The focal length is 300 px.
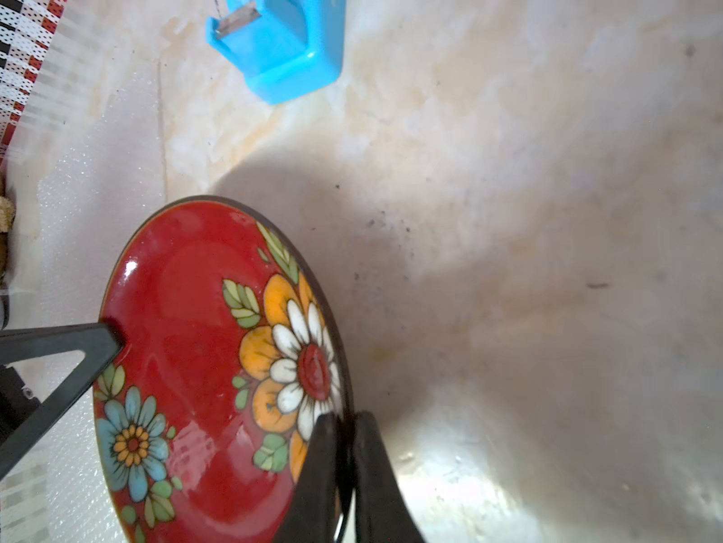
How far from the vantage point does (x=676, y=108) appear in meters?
0.088

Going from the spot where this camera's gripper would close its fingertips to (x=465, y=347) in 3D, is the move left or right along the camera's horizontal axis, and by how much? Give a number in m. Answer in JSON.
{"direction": "right", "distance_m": 0.044}

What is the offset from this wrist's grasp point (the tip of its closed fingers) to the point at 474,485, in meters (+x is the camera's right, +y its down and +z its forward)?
(0.046, 0.021, 0.016)

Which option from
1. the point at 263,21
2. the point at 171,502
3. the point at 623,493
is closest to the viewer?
the point at 623,493

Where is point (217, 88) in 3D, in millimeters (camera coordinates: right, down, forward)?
(-94, -111, 190)

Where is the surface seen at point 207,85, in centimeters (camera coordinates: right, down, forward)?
(-10.4, -11.6, 19.5)

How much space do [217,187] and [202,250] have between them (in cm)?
6.8

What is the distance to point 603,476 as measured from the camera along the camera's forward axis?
0.094m

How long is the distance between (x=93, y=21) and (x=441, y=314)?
0.455m

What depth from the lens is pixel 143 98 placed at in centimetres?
24.0

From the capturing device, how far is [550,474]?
0.101 meters

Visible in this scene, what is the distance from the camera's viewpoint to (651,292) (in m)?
0.090

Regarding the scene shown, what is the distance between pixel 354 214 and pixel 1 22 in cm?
64.5

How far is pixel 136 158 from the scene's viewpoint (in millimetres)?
246

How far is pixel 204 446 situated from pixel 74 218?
0.340m

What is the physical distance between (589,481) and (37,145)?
2.188ft

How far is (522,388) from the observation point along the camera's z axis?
0.344 ft

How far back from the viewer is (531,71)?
0.104 m

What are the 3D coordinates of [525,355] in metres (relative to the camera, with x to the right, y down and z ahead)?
(0.053, 0.026, 0.104)

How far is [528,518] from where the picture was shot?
103 mm

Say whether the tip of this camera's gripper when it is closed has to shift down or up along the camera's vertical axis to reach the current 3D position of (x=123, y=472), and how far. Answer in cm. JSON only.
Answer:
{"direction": "down", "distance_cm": 4.8}

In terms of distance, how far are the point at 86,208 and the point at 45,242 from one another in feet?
0.492

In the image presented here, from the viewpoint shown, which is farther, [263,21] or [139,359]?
[139,359]

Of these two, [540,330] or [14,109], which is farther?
[14,109]

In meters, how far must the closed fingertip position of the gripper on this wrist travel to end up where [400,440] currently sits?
0.040

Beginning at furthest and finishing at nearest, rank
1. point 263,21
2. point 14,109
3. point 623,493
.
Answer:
1. point 14,109
2. point 263,21
3. point 623,493

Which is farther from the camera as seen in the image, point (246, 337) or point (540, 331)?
point (246, 337)
